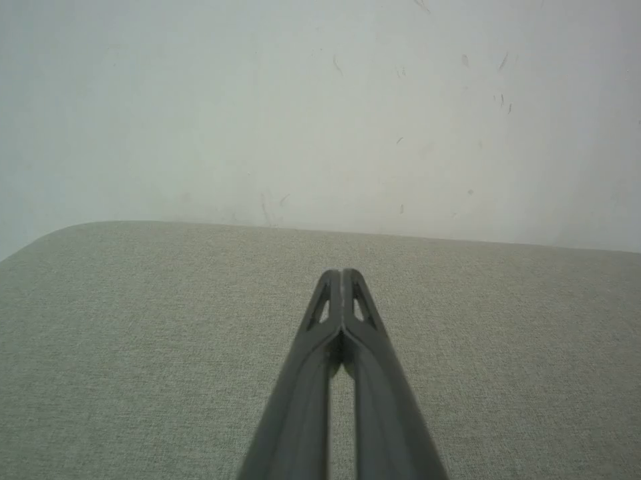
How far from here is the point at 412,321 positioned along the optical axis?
0.309m

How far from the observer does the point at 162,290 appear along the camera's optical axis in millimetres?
347

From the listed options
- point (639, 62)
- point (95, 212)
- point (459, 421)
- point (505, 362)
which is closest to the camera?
point (459, 421)

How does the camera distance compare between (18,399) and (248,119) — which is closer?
(18,399)

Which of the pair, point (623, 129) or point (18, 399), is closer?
point (18, 399)

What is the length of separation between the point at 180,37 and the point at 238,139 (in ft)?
0.552

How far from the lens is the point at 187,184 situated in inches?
24.74

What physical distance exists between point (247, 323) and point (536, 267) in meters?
0.377

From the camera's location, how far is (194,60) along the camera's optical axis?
52.3 cm

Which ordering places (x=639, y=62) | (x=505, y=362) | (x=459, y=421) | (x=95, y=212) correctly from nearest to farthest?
(x=459, y=421) → (x=505, y=362) → (x=639, y=62) → (x=95, y=212)

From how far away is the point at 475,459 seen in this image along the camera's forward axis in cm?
20.7

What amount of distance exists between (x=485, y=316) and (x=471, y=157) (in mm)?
359

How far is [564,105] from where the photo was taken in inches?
20.47

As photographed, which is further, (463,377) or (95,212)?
(95,212)

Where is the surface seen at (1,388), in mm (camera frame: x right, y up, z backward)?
(-230, -107, -251)

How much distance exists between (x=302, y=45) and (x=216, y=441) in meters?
0.516

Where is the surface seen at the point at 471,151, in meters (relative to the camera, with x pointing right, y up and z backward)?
(0.272, 0.160, -0.570)

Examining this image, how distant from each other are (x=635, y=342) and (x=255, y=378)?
1.190 ft

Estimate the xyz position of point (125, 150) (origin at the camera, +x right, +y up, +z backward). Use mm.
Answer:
(-339, 157, -601)

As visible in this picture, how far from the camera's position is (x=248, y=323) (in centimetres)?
30.4

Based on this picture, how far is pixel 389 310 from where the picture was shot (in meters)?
0.321

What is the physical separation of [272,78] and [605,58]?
549 millimetres

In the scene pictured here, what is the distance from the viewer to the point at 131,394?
246 millimetres
